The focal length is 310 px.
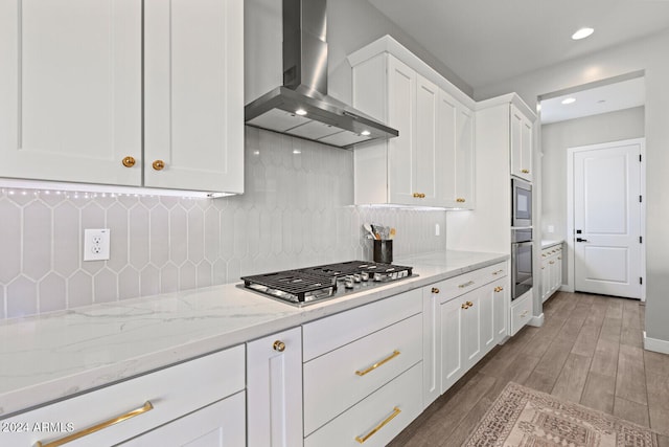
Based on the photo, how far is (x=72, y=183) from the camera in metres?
0.95

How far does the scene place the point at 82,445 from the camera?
2.25 ft

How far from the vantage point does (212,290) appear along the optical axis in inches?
55.9

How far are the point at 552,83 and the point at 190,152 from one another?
12.8 ft

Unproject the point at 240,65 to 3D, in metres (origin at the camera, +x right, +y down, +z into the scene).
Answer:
(-0.39, -0.66, 1.31)

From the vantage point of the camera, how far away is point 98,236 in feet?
3.91

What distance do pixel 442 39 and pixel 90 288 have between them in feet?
10.8

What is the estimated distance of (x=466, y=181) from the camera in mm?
3021

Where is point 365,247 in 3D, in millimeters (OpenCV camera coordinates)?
(233, 182, 2359)

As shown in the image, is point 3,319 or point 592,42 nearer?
point 3,319

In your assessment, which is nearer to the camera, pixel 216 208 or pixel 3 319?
pixel 3 319

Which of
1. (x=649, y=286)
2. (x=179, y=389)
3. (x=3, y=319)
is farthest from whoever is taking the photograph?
(x=649, y=286)

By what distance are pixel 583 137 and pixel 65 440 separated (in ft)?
22.0

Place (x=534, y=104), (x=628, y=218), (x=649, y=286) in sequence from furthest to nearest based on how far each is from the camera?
(x=628, y=218) > (x=534, y=104) > (x=649, y=286)

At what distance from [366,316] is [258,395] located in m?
0.56

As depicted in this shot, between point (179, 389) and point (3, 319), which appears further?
point (3, 319)

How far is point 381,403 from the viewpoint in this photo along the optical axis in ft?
4.89

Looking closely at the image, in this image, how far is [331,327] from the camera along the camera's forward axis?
1.23 metres

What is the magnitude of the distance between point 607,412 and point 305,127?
2553 mm

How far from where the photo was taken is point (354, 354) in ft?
4.39

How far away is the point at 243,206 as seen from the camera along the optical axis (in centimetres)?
162

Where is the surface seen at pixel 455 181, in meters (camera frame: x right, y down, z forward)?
(1.09, -0.38, 2.81)

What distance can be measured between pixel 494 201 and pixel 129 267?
2.98 meters
